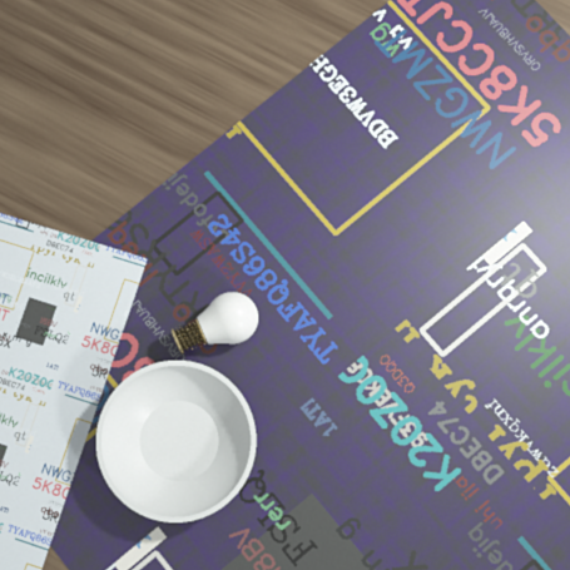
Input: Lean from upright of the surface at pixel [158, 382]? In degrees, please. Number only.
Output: 46
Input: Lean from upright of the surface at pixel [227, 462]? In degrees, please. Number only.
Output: 52
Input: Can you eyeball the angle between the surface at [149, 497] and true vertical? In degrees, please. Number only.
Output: 44
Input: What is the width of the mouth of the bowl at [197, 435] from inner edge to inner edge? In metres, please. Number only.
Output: 0.09
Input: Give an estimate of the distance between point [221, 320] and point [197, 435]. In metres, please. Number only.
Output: 0.07
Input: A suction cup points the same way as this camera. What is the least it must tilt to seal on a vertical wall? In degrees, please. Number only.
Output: 79
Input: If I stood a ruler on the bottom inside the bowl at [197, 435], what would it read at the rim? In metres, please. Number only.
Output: 0.02
